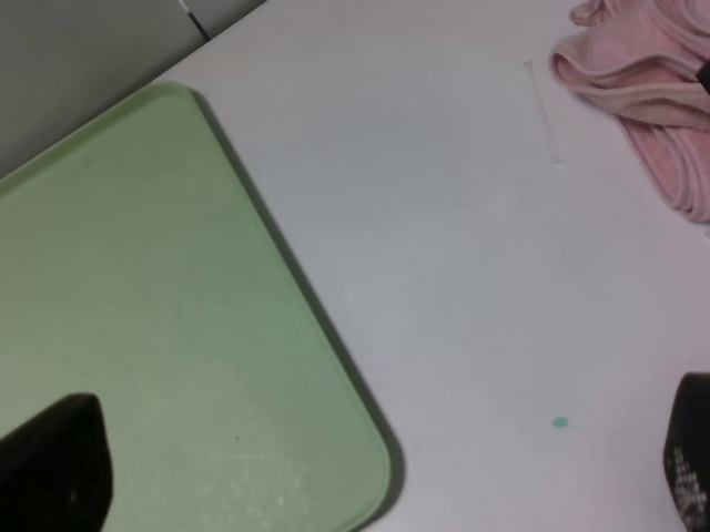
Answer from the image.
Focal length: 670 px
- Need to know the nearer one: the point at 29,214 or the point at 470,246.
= point at 470,246
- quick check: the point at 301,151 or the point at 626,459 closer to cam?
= point at 626,459
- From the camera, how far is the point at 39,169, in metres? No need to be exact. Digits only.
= 0.65
